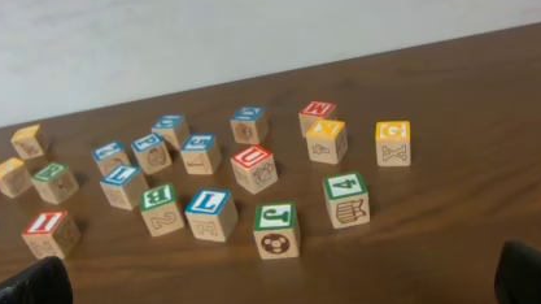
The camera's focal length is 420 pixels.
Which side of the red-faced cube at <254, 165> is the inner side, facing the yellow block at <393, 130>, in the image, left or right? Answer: Right.
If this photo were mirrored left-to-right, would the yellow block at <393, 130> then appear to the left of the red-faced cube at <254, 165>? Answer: Yes.
